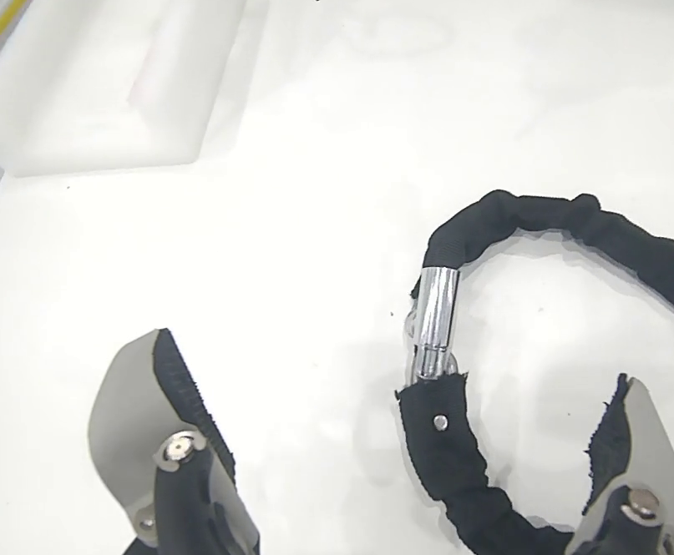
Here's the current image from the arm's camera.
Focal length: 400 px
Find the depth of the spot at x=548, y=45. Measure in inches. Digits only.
11.3
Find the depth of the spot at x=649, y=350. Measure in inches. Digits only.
6.9
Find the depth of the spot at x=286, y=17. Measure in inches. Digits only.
14.2
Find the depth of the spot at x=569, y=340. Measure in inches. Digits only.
7.3
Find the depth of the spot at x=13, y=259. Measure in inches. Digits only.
11.6
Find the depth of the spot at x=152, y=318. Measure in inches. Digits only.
9.7
